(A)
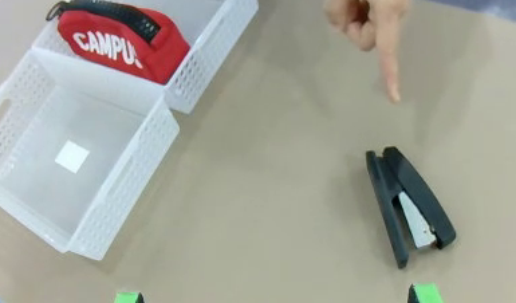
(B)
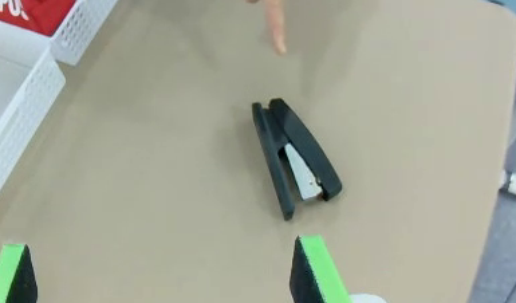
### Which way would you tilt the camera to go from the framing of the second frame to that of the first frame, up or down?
up

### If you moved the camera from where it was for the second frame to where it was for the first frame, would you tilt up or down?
up

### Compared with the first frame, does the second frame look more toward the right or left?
right

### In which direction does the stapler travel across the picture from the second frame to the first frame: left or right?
right

